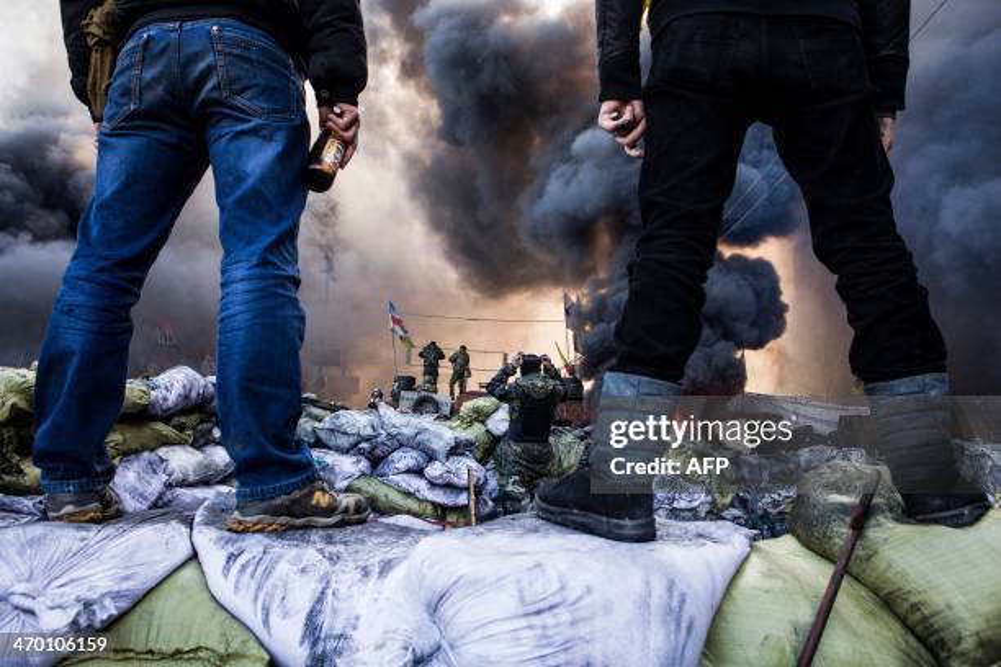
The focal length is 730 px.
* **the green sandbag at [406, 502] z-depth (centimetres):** 353.9
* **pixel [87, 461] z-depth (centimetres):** 158.1
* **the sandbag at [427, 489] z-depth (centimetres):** 360.7
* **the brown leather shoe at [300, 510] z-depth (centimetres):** 150.8
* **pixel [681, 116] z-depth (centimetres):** 149.2
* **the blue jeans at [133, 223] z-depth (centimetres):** 158.4
